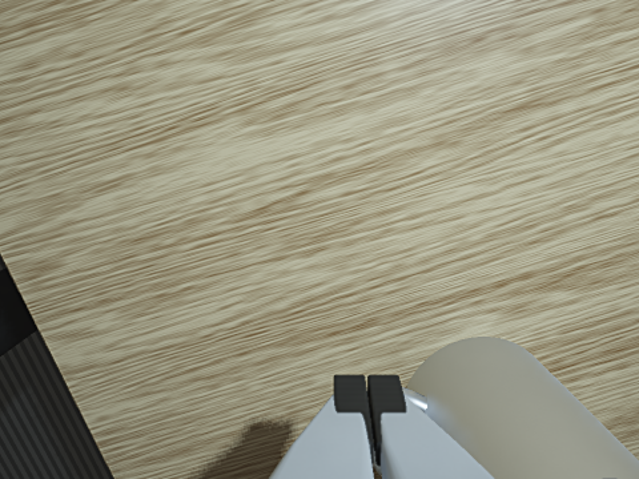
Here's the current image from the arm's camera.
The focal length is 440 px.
1. Can you tell how far the mug seen at (515, 415) is from the camera in centimeters?
~16.0 centimeters.
2. Can you tell how far the point at (603, 80) is from the camera in centimeters?
~19.2 centimeters.
3. Can you tell how far the point at (172, 11) is from the camera in centimeters?
~18.3 centimeters.
4. Can you tell how far the point at (257, 93) is from the camera in centimeters?
~19.1 centimeters.
5. Can you tell how far the point at (155, 108) is from the camera in centimeters?
~19.2 centimeters.
6. Can you tell how far the point at (597, 333) is from the camera in centimeters?
~22.1 centimeters.
7. does the camera sit more than 7.6 centimeters from the point at (507, 458)
Yes.
8. From the camera's point of view, is the point at (494, 172) more than 50 centimeters away?
No.
